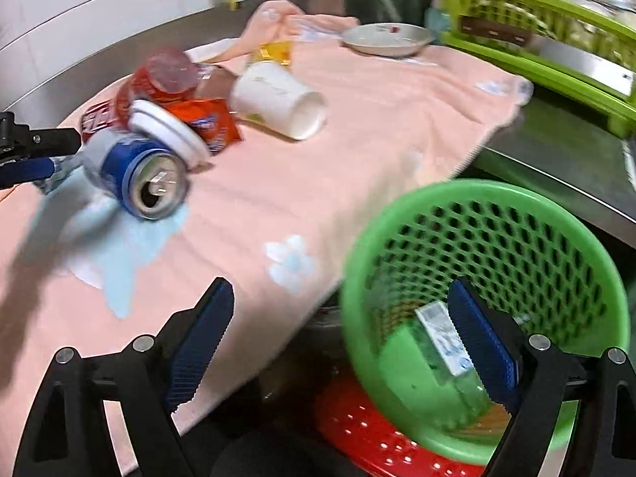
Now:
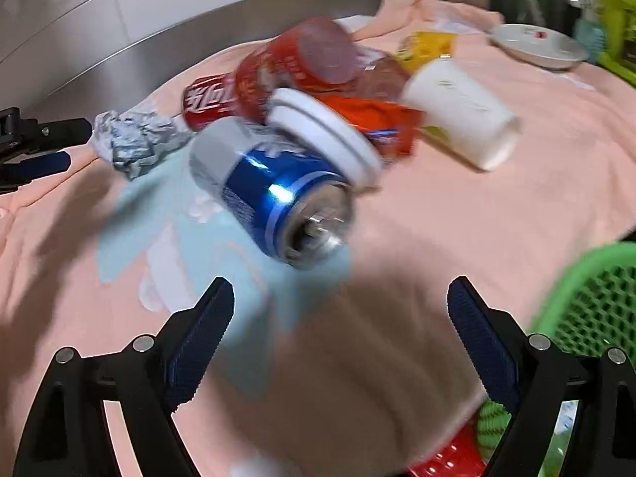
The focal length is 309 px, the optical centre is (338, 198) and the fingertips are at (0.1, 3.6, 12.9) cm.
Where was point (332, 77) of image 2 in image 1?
[173, 89]
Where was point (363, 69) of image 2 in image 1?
[200, 79]
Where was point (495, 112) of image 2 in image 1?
[294, 92]
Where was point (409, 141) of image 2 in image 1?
[233, 128]
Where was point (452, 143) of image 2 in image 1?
[267, 123]
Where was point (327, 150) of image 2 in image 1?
[165, 138]
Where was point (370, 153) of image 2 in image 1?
[193, 137]
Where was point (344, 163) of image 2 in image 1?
[176, 146]
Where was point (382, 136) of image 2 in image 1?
[202, 123]
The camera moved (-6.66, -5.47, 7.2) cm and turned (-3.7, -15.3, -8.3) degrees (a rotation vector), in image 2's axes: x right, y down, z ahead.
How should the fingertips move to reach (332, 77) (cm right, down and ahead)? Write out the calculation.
Match in image 1: (173, 89)
Lens distortion: too large to triangulate
Depth ≈ 20.7 cm
Right of the camera ≈ -0.4 cm
Down from the camera ≈ -8.5 cm
From the fingertips = (right, down, depth) - fingertips = (-0.4, -8.5, 20.7) - (0.1, 3.6, 12.9) = (-0.5, -12.1, 7.8) cm
If I closed now, would that point be between the fingertips? no
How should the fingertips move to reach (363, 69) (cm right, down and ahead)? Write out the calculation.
Match in image 1: (200, 79)
Lens distortion: too large to triangulate
Depth ≈ 23.2 cm
Right of the camera ≈ 2.0 cm
Down from the camera ≈ -10.4 cm
From the fingertips = (right, down, depth) - fingertips = (2.0, -10.4, 23.2) - (0.1, 3.6, 12.9) = (1.9, -14.0, 10.3) cm
If I closed now, would that point be between the fingertips? no
